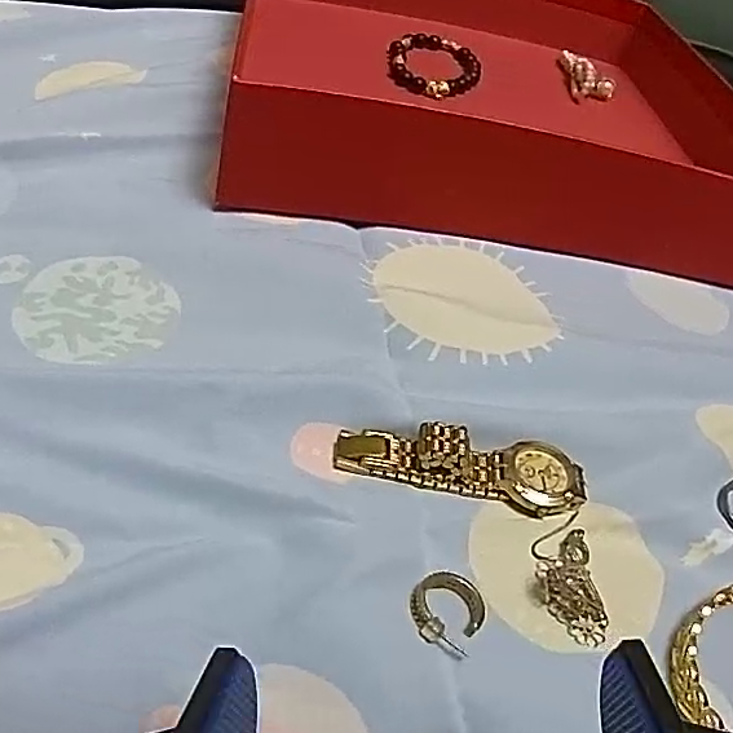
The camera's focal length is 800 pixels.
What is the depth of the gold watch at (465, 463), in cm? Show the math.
Actual span ≈ 7.0 cm
Endpoints: (337, 433), (586, 492)
Span in pixels = sqrt((586 - 337)^2 + (492 - 433)^2) = 256 px
Depth = focal length * actual span / span in pixels = 800 * 7.0 / 256 = 21.9 cm
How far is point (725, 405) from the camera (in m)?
0.26
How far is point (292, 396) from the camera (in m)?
0.22
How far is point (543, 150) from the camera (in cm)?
25.5
